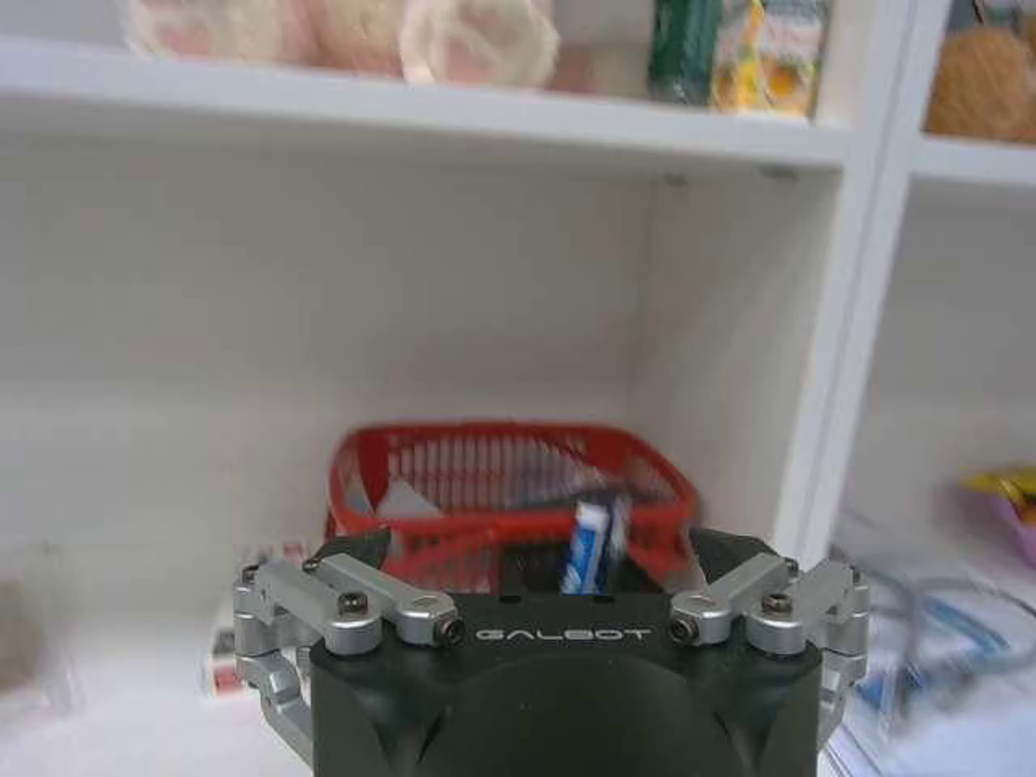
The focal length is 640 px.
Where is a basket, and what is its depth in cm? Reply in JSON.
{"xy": [491, 473], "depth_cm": 56.0}
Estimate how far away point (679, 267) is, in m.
0.48
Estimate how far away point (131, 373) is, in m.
0.49
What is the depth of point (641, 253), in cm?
54.2
